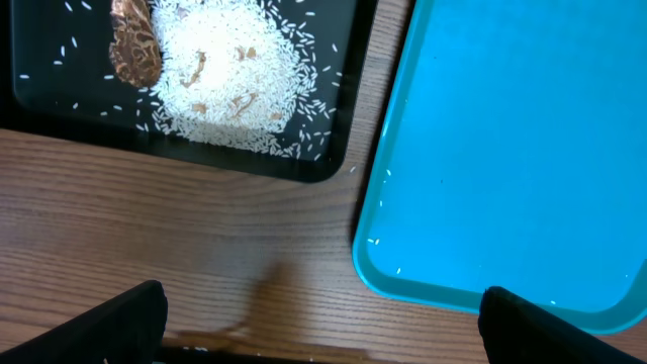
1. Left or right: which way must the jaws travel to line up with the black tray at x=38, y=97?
Left.
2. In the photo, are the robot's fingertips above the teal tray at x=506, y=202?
No.
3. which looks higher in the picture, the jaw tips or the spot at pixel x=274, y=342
The jaw tips.
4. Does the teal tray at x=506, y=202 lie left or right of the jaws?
Right.
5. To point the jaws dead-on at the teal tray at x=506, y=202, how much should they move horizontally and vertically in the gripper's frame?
16.5 cm to the right, 7.4 cm down.
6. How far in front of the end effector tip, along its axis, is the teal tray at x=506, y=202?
About 18.7 cm.
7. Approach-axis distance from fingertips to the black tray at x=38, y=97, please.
About 18.7 cm.
